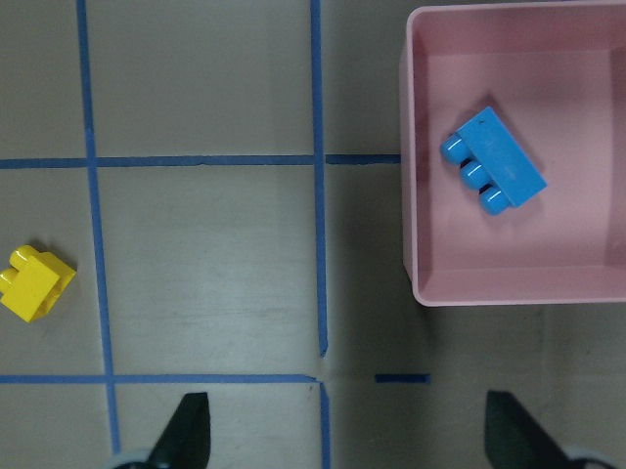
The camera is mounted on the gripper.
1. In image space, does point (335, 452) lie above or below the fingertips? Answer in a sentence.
In the image, point (335, 452) is below the fingertips.
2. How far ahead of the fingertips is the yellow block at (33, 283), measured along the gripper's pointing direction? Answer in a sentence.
Along the gripper's pointing direction, the yellow block at (33, 283) lies ahead of the fingertips by 31.4 cm.
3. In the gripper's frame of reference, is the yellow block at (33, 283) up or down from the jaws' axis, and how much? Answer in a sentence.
The gripper's vertical error to the yellow block at (33, 283), expressed in its own frame, is 2.9 cm down.
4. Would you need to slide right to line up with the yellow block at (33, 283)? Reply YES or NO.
NO
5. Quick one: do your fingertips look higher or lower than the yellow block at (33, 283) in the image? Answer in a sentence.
The fingertips are lower in the image.
